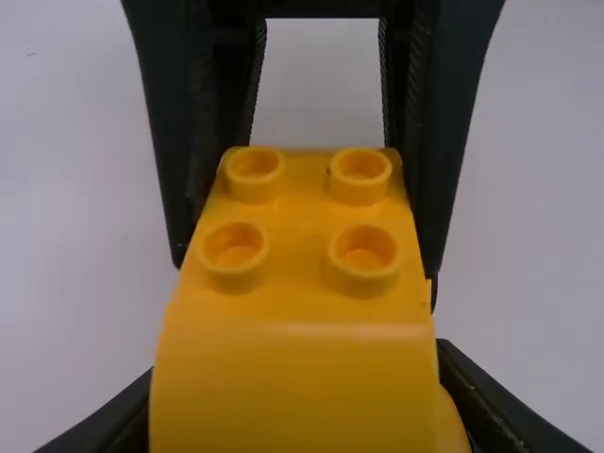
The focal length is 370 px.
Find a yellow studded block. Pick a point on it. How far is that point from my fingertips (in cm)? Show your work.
Where the fingertips would meet: pixel (311, 363), depth ≈ 9.5 cm
Yellow studded block: pixel (298, 346), depth ≈ 4.6 cm
Ahead = object depth - fingertip depth = 4.6 - 9.5 = -4.9 cm
Right of the fingertips ≈ -0.2 cm
Down from the fingertips ≈ -2.0 cm
Total distance = √(ahead² + right² + down²) = √((-4.9)² + (-0.2)² + (-2.0)²) = 5.3 cm
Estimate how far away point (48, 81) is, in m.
0.192
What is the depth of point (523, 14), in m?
0.232
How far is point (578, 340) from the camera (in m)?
0.107
